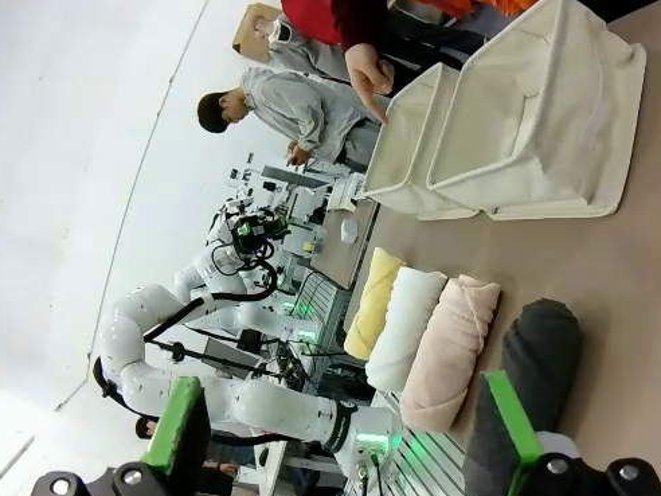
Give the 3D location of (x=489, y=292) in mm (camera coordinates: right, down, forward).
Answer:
(208, 58, 612)

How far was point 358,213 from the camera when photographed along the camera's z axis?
2226mm

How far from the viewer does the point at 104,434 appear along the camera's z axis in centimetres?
433.7

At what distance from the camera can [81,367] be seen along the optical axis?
5080 mm

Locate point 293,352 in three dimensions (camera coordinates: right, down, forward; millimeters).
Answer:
(-180, 505, 2314)

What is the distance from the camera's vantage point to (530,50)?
23.35 inches

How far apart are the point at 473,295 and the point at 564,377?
0.201 meters

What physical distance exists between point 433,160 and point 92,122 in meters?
5.045

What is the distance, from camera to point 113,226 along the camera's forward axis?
499.3 centimetres

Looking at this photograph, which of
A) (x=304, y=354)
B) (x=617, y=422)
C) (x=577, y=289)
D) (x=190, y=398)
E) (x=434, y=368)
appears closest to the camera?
(x=190, y=398)

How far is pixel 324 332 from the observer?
2.157 metres

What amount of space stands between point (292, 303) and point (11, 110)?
155.26 inches

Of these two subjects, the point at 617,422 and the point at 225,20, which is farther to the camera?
the point at 225,20

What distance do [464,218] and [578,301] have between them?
36.0cm

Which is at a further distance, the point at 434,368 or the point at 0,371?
the point at 0,371

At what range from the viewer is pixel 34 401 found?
4.384 metres

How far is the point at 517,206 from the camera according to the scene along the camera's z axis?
621mm

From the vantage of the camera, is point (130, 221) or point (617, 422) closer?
point (617, 422)

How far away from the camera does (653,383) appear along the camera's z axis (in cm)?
34.2

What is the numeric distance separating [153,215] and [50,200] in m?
1.218

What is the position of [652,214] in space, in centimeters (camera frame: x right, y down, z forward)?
(31.2, -3.4, 40.1)

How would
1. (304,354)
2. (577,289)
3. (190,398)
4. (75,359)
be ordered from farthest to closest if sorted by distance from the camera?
(75,359) → (304,354) → (577,289) → (190,398)

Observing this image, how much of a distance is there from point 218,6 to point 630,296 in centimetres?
544.4
